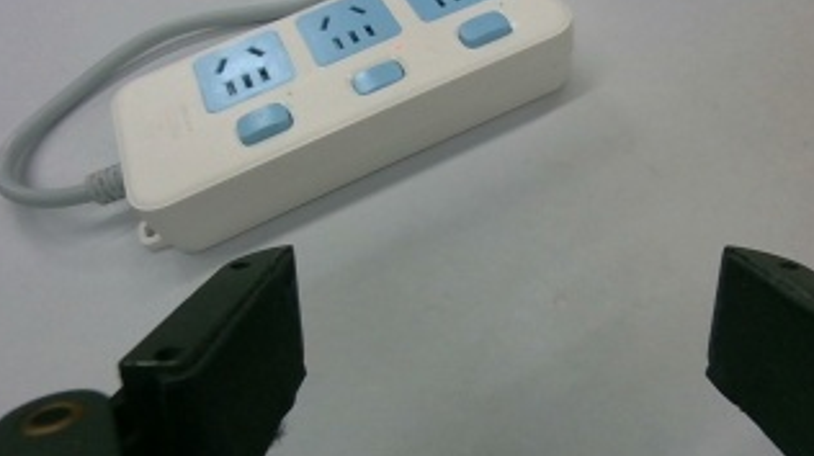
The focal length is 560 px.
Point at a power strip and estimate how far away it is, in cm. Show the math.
Position in the image: (256, 124)
Opposite edges: (125, 182), (560, 1)
Size in pixels = sqrt((560 - 125)^2 + (182 - 1)^2) = 471 px
Physical size: about 16.5 cm
Depth = focal length * physical size / size in pixels = 560 * 16.5 / 471 = 19.6 cm
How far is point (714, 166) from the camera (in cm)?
19.9
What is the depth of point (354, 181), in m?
0.211
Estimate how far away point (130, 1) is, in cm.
29.6
